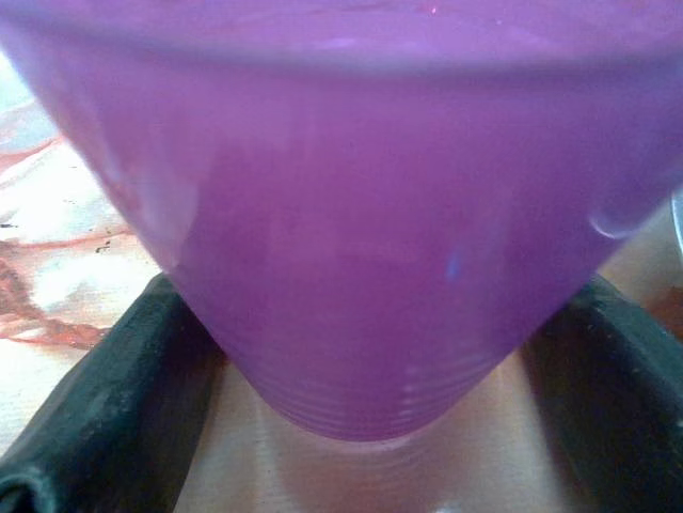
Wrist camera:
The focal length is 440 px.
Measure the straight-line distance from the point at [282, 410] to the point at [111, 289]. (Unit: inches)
2.2
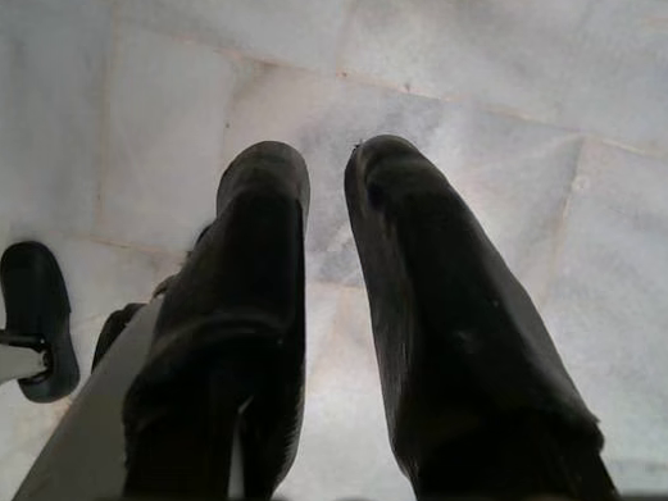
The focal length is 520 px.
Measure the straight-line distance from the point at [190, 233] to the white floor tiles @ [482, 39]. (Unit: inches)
17.0
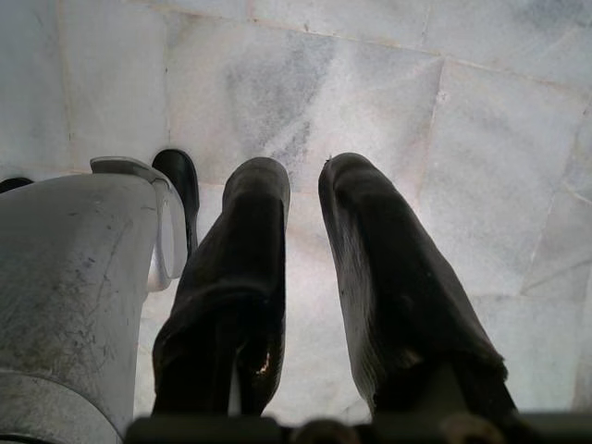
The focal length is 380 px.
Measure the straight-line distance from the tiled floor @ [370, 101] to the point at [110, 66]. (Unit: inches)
16.1
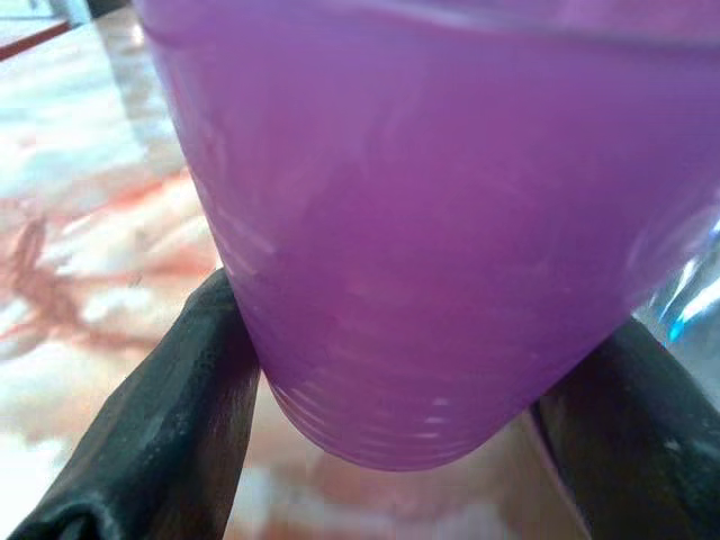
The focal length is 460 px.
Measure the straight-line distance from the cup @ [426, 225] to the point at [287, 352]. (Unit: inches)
1.1
